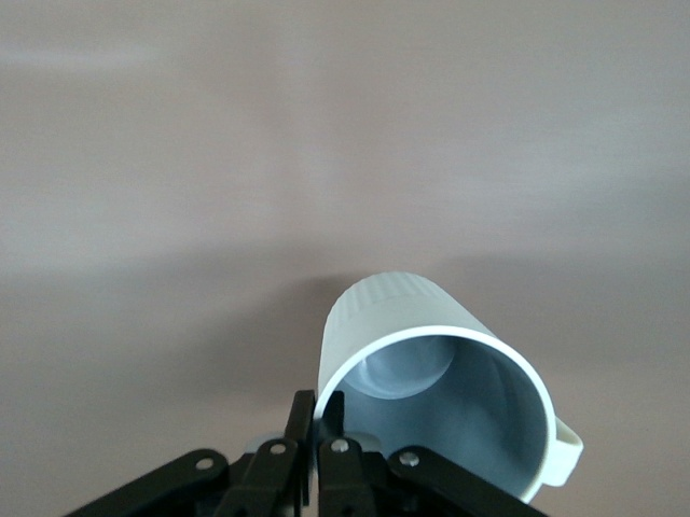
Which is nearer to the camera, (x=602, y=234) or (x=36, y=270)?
(x=602, y=234)

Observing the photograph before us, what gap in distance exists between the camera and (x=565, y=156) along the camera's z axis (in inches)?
11.72

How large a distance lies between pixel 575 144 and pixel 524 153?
0.036 meters

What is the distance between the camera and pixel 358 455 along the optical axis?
0.373ft

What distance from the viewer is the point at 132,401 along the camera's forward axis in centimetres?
33.3

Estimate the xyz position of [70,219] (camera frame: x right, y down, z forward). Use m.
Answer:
(-0.214, -0.032, 0.319)

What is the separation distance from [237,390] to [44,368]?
158 millimetres

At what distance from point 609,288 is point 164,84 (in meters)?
0.363

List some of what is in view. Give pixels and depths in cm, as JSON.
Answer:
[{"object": "cup", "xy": [431, 365], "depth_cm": 22.6}]

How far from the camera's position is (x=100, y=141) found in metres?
0.313

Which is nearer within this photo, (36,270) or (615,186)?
(615,186)

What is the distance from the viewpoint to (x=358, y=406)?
0.683ft

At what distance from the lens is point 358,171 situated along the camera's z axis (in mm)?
307

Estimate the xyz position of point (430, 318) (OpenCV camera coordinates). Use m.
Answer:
(0.027, 0.019, 0.136)

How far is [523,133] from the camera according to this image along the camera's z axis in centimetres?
29.8

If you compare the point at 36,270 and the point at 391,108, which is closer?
the point at 391,108

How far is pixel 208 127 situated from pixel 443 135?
174 millimetres

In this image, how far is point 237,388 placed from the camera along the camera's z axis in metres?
0.328
